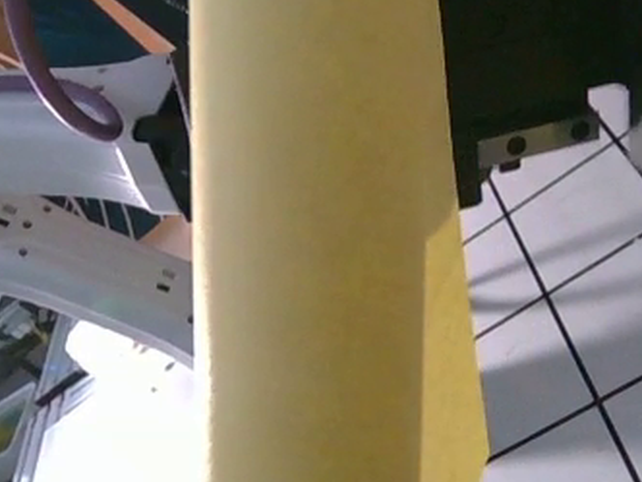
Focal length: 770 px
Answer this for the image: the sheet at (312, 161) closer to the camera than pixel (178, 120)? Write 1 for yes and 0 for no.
1
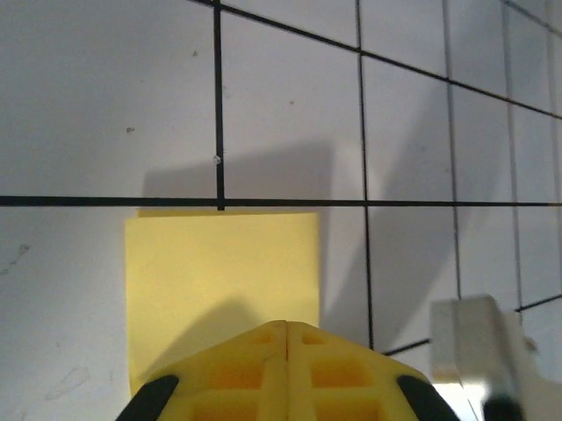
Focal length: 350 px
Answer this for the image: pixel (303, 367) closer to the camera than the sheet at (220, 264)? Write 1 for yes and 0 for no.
1
